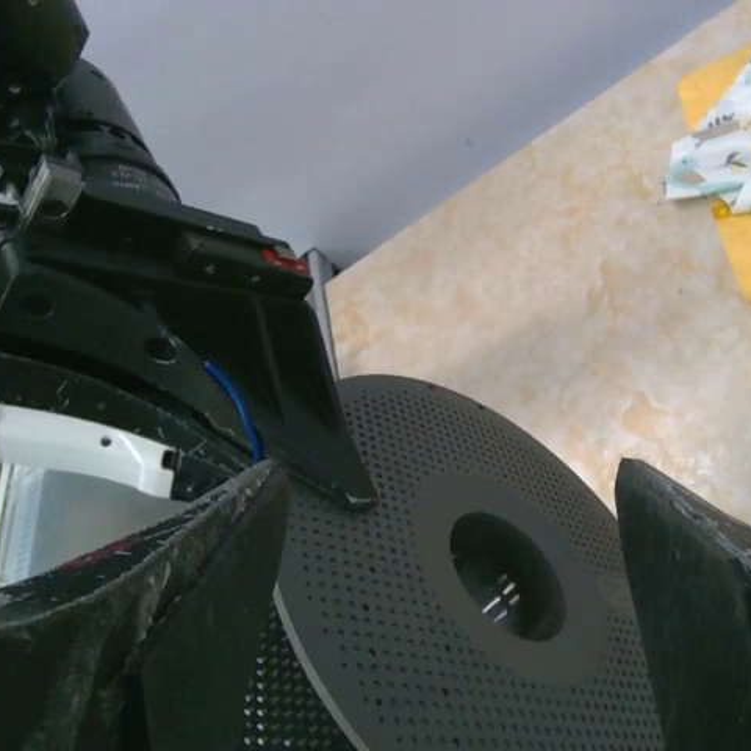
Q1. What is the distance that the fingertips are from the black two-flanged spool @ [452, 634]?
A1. 8.4 cm.

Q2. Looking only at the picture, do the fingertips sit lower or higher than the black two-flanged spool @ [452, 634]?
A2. Higher.

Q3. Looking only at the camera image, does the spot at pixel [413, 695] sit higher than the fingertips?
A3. No.

